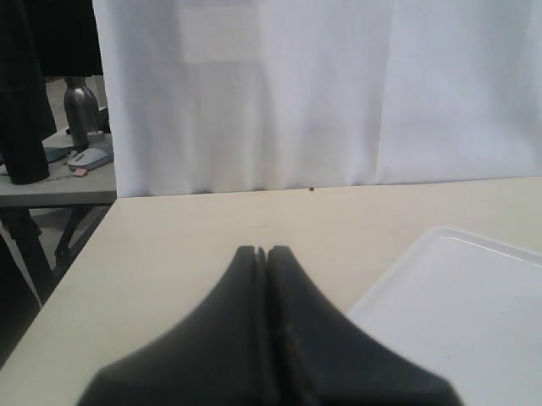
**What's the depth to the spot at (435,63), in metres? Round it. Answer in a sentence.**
In this image, the depth of the spot at (435,63) is roughly 0.62 metres.

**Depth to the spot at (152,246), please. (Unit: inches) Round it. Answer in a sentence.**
In camera coordinates, the spot at (152,246) has a depth of 22 inches.

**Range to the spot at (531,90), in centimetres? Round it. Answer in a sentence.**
The spot at (531,90) sits 64 centimetres from the camera.

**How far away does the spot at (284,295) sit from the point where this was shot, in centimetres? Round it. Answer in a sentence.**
The spot at (284,295) has a depth from the camera of 9 centimetres.

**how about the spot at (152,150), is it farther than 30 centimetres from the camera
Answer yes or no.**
Yes

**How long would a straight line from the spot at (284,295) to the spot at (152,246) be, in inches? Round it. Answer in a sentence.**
In the real scene, the spot at (284,295) and the spot at (152,246) are separated by 20 inches, point to point.

